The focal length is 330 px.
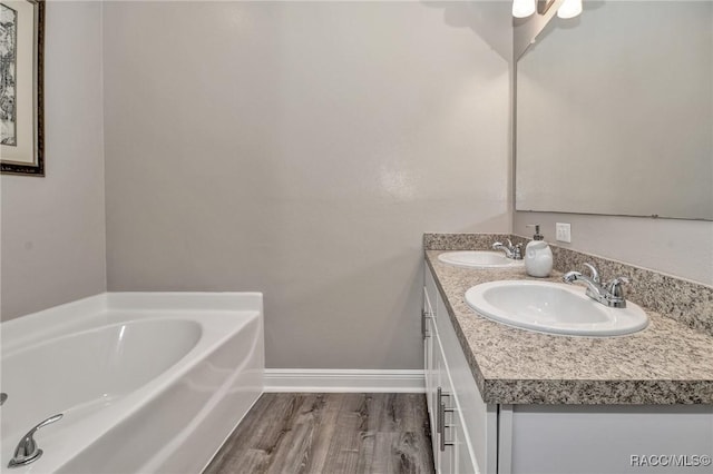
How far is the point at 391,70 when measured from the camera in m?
1.99

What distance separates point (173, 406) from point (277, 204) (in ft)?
3.90

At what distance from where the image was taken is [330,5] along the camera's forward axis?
198 cm

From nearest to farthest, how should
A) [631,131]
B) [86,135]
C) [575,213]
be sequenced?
[631,131], [575,213], [86,135]

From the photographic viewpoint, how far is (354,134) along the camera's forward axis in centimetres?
201

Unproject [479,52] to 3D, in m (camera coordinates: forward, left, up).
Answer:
(1.97, -0.74, 1.11)

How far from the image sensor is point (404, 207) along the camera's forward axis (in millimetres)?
2018

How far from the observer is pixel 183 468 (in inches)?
50.1

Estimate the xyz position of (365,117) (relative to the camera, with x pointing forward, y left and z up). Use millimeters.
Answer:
(2002, -58, 729)

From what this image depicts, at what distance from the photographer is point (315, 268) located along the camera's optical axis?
80.7 inches

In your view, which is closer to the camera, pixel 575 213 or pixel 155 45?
pixel 575 213

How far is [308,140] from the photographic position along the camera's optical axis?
202 centimetres

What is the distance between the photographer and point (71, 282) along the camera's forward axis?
1.88 m

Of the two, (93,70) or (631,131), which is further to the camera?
(93,70)

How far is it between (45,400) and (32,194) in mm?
991

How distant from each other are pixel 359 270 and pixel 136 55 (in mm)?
1931

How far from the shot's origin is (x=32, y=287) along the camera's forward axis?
1.66 meters

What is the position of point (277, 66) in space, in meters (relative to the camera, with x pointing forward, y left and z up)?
(2.01, 0.48, 1.05)

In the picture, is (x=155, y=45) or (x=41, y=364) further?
(x=155, y=45)

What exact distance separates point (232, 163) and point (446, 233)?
1.39 meters

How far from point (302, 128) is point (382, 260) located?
95cm

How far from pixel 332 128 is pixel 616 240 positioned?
152 cm

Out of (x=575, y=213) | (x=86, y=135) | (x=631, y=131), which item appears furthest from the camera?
(x=86, y=135)
